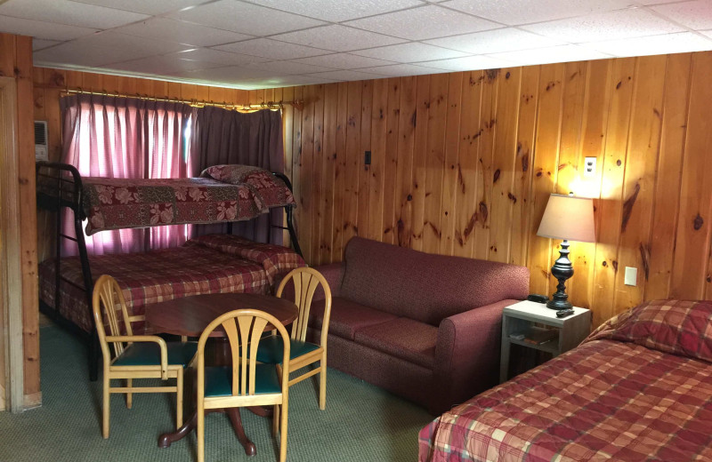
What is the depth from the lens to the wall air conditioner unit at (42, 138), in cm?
478.5
